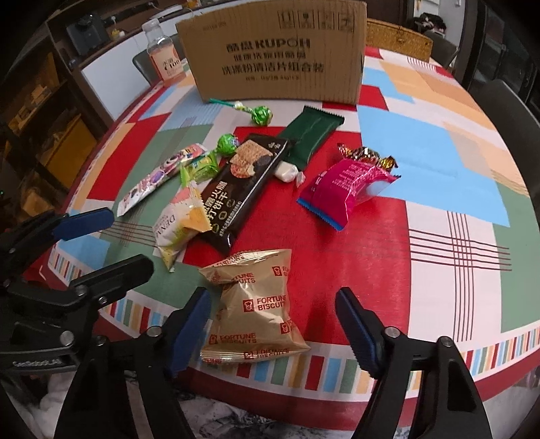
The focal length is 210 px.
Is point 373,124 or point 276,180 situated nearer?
point 276,180

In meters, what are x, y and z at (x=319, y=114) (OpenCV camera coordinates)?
(0.053, -0.137, 0.210)

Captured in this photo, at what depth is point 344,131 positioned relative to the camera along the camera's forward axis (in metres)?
0.208

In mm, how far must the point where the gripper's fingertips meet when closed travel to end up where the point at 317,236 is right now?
57

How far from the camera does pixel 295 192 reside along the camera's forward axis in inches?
7.10

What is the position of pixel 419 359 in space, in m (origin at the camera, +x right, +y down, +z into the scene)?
(0.059, 0.051, 0.056)

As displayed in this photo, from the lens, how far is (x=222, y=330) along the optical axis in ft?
0.342

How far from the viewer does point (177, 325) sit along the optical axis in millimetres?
76

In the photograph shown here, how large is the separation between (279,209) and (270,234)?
23mm

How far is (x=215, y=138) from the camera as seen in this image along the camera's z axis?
0.230 metres

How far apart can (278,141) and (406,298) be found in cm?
17.3

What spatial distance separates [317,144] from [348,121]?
0.071 m

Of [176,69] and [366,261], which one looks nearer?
[366,261]

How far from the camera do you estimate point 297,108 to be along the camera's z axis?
237 millimetres

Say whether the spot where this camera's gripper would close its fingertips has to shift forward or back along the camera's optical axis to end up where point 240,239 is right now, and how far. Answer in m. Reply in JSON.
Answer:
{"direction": "forward", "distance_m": 0.039}

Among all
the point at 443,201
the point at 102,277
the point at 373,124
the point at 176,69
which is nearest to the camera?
the point at 102,277

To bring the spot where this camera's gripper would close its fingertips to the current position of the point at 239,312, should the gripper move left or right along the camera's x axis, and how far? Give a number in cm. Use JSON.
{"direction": "left", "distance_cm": 1.9}

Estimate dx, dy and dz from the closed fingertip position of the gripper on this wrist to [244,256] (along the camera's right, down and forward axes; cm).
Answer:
(-2.1, -2.0, 1.4)

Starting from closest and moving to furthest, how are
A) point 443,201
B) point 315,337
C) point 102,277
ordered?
point 102,277
point 315,337
point 443,201

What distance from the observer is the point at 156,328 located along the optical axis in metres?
0.071

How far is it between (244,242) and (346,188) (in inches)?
3.49

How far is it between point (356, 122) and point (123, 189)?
31.2 cm

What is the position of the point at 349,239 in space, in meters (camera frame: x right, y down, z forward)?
(0.060, 0.005, 0.156)

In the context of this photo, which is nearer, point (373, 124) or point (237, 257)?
point (237, 257)

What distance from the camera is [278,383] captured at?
0.118m

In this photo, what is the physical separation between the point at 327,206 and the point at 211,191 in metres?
0.099

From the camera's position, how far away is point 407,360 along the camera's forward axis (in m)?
0.053
